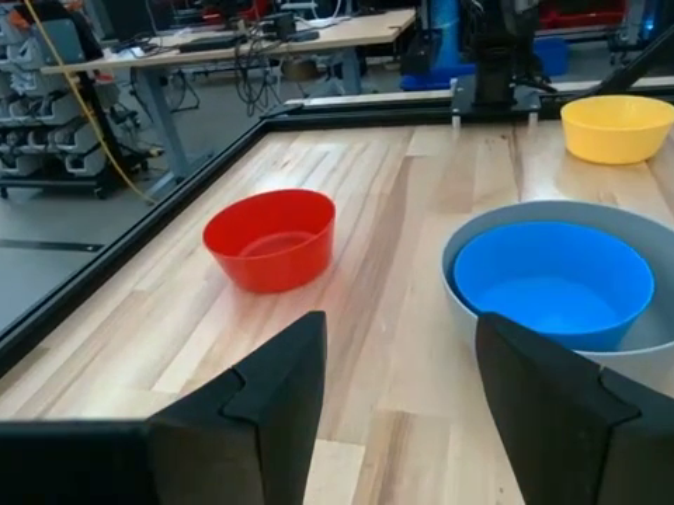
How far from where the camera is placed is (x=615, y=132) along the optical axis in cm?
45.5

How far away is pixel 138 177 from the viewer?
9.890 feet

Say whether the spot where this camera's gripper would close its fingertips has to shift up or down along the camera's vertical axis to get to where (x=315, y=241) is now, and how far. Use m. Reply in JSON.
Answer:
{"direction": "up", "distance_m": 0.029}

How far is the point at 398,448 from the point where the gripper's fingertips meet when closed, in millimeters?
172

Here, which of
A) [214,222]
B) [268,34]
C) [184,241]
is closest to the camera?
[214,222]

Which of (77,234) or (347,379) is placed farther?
(77,234)

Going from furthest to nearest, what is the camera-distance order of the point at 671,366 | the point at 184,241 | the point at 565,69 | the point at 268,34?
the point at 565,69
the point at 268,34
the point at 184,241
the point at 671,366

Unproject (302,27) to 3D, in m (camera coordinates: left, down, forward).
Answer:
(0.164, -1.095, 2.223)

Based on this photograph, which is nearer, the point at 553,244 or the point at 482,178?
the point at 553,244

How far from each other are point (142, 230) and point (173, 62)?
1.891 m

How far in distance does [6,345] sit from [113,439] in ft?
1.357

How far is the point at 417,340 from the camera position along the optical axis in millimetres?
318

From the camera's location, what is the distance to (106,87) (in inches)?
113.26

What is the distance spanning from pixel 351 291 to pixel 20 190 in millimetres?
3581

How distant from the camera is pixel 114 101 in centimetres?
298.6

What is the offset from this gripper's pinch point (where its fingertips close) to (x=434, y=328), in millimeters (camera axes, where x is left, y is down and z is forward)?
(-54, 35, 216)

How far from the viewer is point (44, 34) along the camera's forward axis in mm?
2163

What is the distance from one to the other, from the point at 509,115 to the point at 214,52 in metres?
1.756

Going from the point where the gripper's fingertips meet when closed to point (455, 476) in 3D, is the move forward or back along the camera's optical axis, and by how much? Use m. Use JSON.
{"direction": "forward", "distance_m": 0.126}

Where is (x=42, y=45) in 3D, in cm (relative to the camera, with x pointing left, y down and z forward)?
(143.5, -101.3, 229.9)

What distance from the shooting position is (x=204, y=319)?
14.85 inches

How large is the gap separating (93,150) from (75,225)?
1.655 feet

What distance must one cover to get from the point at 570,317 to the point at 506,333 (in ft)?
0.813

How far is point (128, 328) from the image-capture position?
383mm

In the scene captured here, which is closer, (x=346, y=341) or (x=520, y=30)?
(x=346, y=341)

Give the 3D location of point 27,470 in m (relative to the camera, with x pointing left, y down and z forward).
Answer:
(0.025, 0.017, 0.037)

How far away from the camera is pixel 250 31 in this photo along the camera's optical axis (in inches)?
83.61
